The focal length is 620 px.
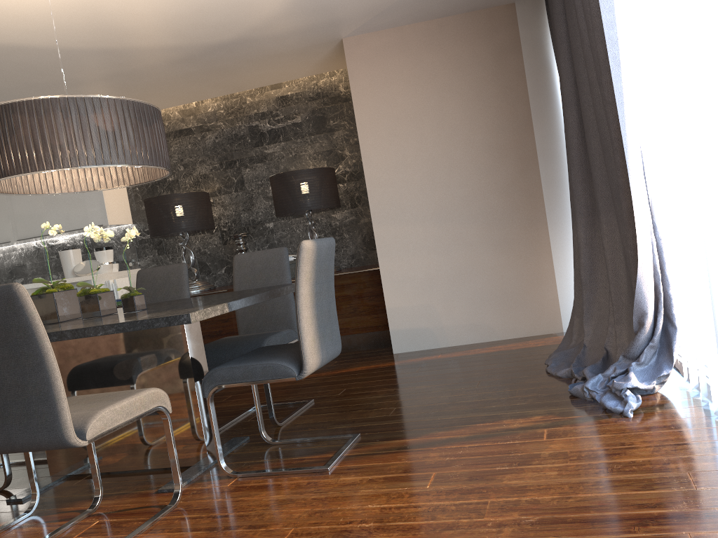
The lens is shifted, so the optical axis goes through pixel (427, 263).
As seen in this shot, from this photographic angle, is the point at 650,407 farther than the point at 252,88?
No

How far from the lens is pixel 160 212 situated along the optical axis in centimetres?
564

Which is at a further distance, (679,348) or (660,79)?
(679,348)

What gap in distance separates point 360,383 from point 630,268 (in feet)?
6.43

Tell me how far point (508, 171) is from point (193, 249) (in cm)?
345

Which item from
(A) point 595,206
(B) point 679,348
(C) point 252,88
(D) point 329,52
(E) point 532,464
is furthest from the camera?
(C) point 252,88

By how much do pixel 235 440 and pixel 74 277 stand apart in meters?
3.37

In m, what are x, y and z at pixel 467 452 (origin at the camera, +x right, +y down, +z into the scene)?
(0.17, 0.78, 2.53)

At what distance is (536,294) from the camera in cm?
472

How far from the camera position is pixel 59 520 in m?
2.49

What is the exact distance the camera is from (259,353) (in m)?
2.82

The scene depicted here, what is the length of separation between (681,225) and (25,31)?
12.8ft

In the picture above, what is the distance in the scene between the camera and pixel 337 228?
594 centimetres

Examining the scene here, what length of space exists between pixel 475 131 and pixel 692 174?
2.48m

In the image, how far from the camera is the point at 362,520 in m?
2.06

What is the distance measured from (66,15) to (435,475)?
11.1 feet

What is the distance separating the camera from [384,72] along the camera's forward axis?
15.6 ft

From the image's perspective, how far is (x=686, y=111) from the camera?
93.6 inches

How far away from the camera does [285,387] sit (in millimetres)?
4315

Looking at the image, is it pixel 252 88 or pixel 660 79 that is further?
pixel 252 88

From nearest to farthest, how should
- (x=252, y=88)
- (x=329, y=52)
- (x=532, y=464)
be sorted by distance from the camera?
(x=532, y=464) < (x=329, y=52) < (x=252, y=88)

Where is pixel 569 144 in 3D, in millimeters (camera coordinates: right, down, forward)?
(854, -710, 3702)

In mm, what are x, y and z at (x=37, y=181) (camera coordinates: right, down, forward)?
(-1763, -371, 2794)
